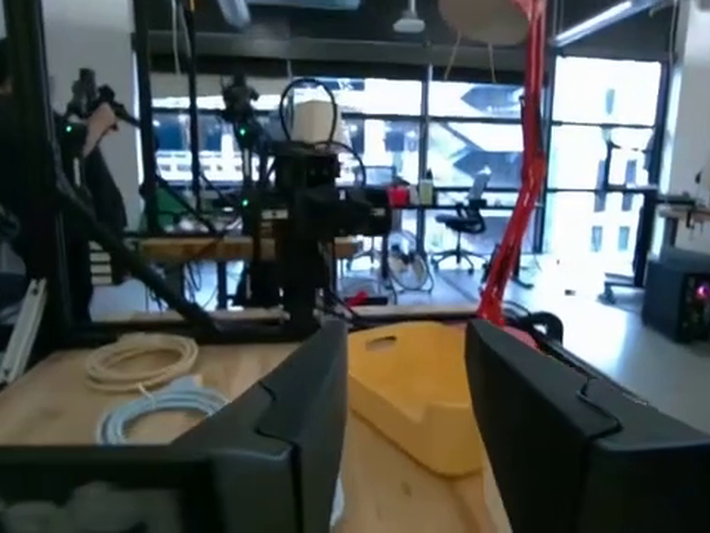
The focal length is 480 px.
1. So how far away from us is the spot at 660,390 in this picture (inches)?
96.5
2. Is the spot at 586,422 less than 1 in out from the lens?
No.
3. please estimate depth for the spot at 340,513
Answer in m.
0.380
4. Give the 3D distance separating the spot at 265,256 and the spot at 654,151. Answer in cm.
404.5
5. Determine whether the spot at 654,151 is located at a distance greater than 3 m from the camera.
Yes.
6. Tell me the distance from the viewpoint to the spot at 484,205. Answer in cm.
458.1
